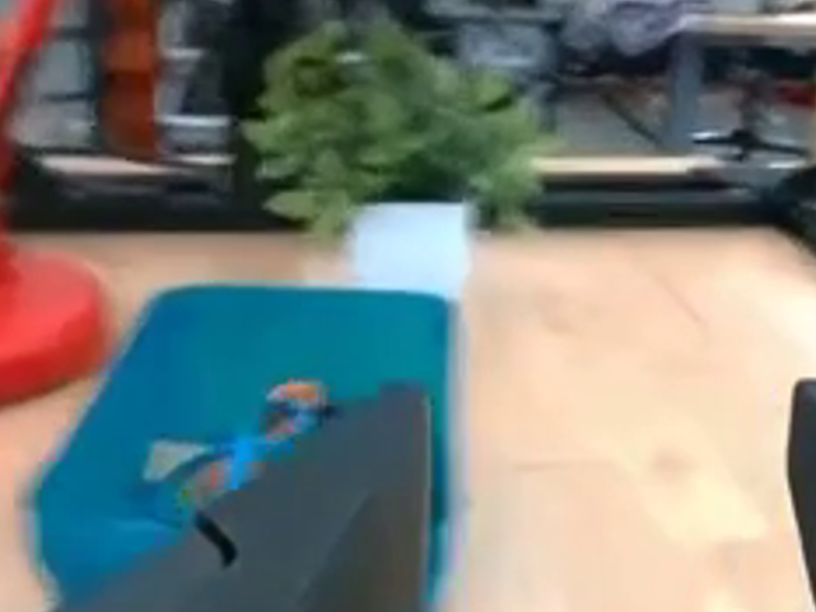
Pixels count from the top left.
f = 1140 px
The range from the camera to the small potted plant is 0.58 metres.
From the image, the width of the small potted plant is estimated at 0.11 metres.
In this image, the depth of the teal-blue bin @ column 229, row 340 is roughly 0.49 metres.
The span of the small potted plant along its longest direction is 0.16 metres.
